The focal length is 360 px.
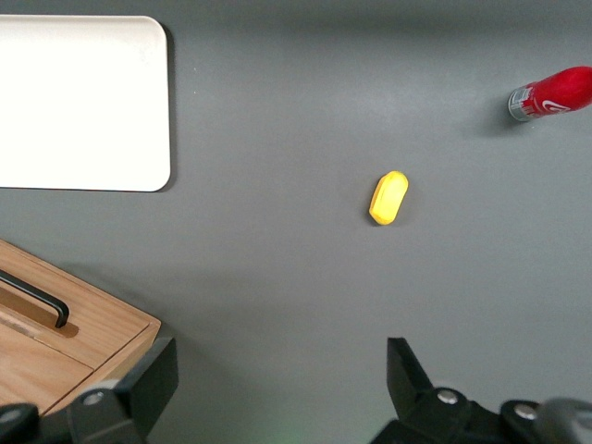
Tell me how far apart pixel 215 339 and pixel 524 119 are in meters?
0.611

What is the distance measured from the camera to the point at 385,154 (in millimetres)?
559

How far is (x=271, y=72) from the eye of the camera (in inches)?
21.50

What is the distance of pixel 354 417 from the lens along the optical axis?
0.635 m

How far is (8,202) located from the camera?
0.596 metres

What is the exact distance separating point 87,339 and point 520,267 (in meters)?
0.666

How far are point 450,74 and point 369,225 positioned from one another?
0.260m

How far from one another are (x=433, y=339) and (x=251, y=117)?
47.9cm

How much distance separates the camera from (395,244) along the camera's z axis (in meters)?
0.582

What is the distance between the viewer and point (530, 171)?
554 millimetres

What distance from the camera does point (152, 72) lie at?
0.551m

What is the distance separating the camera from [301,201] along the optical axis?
577 millimetres

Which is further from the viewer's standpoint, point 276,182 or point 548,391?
point 548,391

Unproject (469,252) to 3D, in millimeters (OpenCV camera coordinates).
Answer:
(276, 48, 579)

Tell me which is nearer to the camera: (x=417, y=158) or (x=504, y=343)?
(x=417, y=158)

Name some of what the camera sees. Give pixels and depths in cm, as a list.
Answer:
- bottle (553, 92): 44.4 cm

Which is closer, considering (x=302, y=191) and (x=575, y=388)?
(x=302, y=191)

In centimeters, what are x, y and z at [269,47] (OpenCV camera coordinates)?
(-4.7, -26.7, 54.1)
